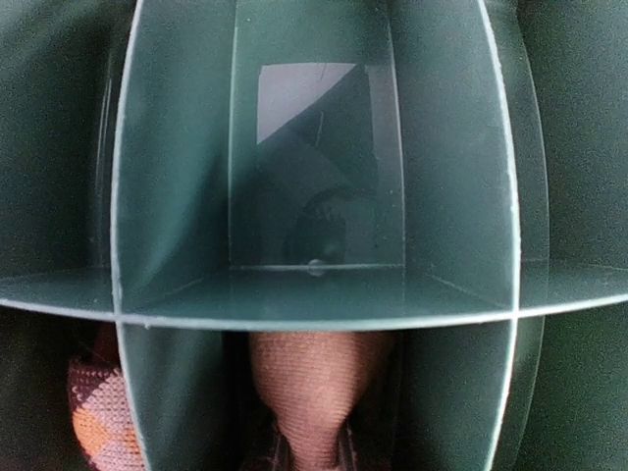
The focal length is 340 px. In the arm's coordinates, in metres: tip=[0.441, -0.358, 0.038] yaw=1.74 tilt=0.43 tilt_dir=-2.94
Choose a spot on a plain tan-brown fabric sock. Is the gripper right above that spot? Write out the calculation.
Plain tan-brown fabric sock: at (306, 383)
Spot straight below the gripper: (313, 414)
Gap right in the image ≈ -0.002 m
Gap up in the image ≈ 0.020 m
Image right, in the arm's axes = (cos(yaw), sin(yaw)) = (cos(1.74), sin(1.74)) = (-0.168, 0.986)
Image up, in the arm's axes = (-sin(yaw), cos(yaw)) = (-0.986, -0.168)
Move = gap right · image right + gap up · image up = -0.002 · (-0.168, 0.986) + 0.020 · (-0.986, -0.168) = (-0.019, -0.005) m
New position = tip + move = (0.441, -0.358) + (-0.019, -0.005) = (0.422, -0.363) m
Length of the move = √((-0.019)² + (-0.005)²) = 0.01965 m
Lined up (within 0.02 m)? 0.01965 < 0.02, so yes
